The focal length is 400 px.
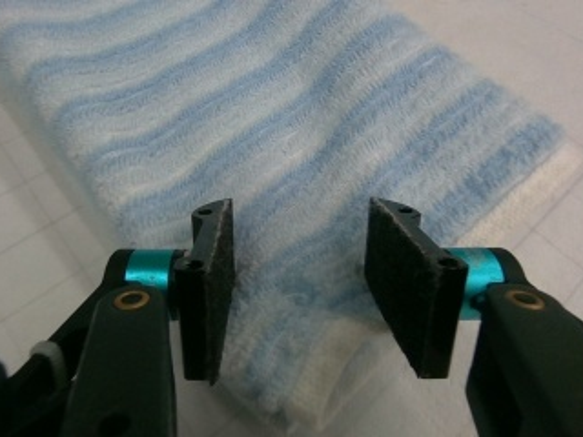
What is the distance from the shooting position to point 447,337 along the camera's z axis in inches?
2.77

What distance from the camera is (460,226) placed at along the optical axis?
11.5 centimetres

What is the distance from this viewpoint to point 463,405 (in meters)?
0.105

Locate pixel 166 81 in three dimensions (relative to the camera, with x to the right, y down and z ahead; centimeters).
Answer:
(-4.8, -5.2, 14.7)

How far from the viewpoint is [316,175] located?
117mm

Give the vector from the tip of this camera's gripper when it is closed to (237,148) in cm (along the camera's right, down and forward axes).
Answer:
(-1.7, -2.9, 1.6)

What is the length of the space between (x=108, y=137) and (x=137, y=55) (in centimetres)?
4.3

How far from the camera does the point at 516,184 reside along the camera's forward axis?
13.9 cm

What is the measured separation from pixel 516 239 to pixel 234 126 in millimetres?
101

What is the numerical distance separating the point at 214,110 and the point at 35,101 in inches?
2.46

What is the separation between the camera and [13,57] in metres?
0.137

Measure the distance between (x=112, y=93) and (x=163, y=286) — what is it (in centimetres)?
9.8

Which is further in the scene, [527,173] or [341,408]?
[527,173]

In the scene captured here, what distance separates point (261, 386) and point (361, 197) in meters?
0.056

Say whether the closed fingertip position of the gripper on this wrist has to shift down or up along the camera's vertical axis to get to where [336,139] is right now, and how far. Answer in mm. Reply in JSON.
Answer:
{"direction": "up", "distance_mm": 34}

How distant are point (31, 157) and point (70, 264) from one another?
45 mm

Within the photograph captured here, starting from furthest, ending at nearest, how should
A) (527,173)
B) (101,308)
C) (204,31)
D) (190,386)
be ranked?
1. (204,31)
2. (527,173)
3. (190,386)
4. (101,308)

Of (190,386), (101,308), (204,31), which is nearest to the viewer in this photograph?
(101,308)

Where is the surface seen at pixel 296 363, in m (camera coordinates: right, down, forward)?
(0.001, 0.033, 0.091)

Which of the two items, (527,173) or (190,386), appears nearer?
(190,386)

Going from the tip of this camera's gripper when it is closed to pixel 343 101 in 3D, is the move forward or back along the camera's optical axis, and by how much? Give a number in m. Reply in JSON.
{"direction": "forward", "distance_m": 0.035}

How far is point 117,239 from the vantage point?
110 millimetres

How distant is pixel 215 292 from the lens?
0.233 feet

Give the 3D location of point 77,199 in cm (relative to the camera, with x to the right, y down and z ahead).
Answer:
(-6.9, -0.6, 12.1)

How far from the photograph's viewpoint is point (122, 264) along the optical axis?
0.074 meters

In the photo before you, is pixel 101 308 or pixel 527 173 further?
pixel 527 173

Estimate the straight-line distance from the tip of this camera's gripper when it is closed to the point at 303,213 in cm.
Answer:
1.0
